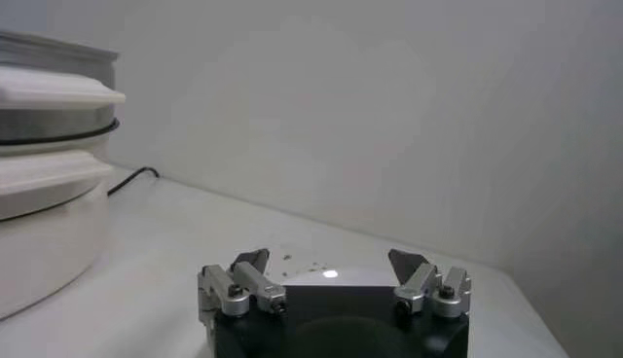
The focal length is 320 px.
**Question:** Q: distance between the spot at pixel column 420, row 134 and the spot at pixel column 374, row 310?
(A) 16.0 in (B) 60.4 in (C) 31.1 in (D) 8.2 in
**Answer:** A

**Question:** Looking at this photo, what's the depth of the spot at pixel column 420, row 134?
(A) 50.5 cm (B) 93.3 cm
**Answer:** A

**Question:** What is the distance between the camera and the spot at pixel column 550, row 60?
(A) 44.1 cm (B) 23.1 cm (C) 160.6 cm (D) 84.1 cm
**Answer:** A

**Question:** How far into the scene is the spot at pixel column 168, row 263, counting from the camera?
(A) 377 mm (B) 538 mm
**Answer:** A

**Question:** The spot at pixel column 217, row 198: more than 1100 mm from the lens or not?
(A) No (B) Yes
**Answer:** A

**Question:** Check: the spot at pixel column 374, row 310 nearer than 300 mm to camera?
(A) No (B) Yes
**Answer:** B

